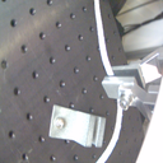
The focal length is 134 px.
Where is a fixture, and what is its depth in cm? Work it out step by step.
Position in the image: (78, 126)
Opposite edges: (51, 120), (103, 134)
Size in pixels = √((103 - 51)² + (134 - 120)²) = 54 px
Actual size ≈ 6.5 cm
Distance = focal length · actual size / size in pixels = 134 · 6.5 / 54 = 16.1 cm
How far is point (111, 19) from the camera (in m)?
0.219
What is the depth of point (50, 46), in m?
0.152
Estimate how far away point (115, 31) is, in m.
0.225
